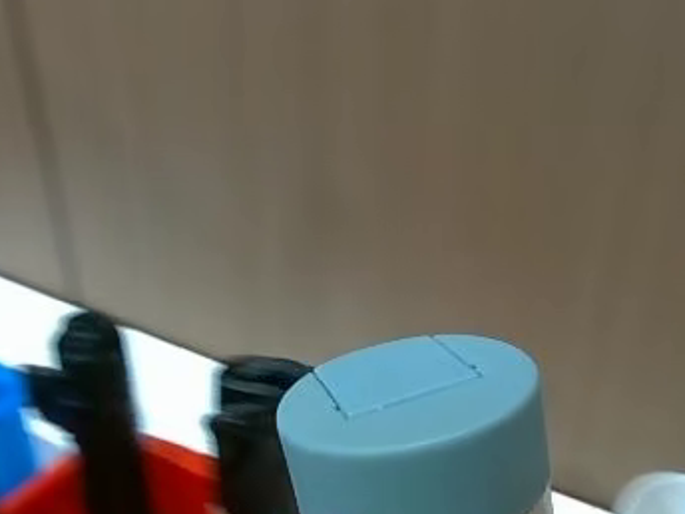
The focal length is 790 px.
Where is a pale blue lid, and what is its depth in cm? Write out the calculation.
Position in the image: (411, 437)
Opposite edges: (293, 479), (542, 414)
Apparent span = √((542 - 293)² + (479 - 414)²) = 257 px
Physical span ≈ 4.2 cm
Depth = focal length · physical span / apparent span = 790 · 4.2 / 257 = 12.9 cm
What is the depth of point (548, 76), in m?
0.409
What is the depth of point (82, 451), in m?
0.400
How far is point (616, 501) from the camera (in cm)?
52.3
